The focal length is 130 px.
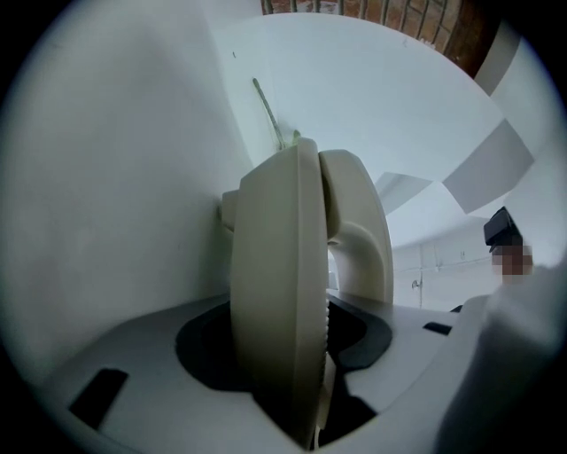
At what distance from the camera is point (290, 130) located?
0.312 meters

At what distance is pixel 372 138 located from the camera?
0.293 m
